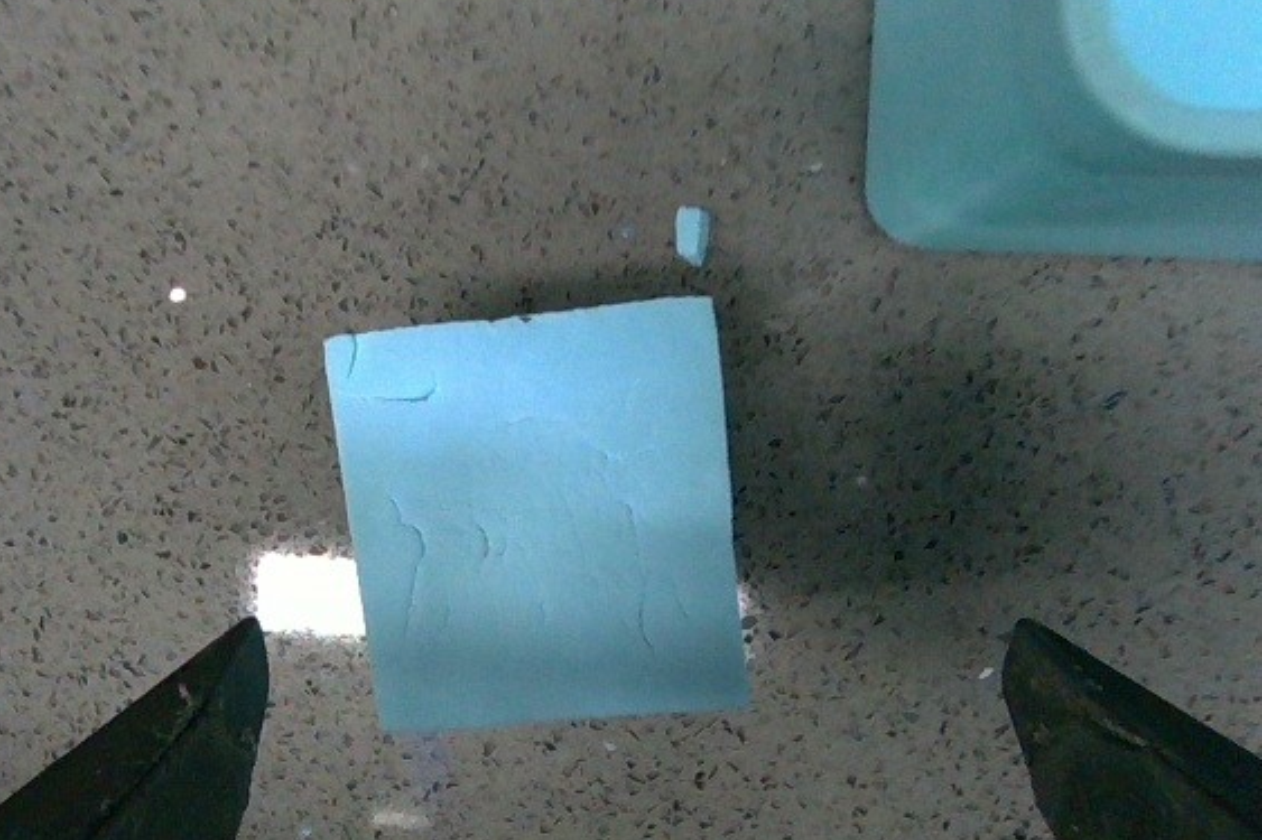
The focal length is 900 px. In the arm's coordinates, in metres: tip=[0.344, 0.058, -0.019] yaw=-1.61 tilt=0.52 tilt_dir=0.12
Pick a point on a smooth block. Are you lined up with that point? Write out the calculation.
Smooth block: pixel (536, 460)
Where the gripper would land: (617, 597)
Offset right in the picture ≈ -0.012 m
Offset up in the picture ≈ 0.020 m
Picture right, in the arm's axes = (cos(yaw), sin(yaw)) = (cos(-1.61), sin(-1.61)) = (-0.039, -0.999)
Picture up, in the arm's axes = (-sin(yaw), cos(yaw)) = (0.999, -0.039)
Move = offset right · picture right + offset up · picture up = -0.012 · (-0.039, -0.999) + 0.020 · (0.999, -0.039) = (0.020, 0.011) m
Goal = tip + move = (0.344, 0.058) + (0.020, 0.011) = (0.364, 0.069) m
Length of the move = √(0.020² + 0.011²) = 0.023 m
Lined up (within 0.02 m)? 0.023 ≥ 0.02, so no
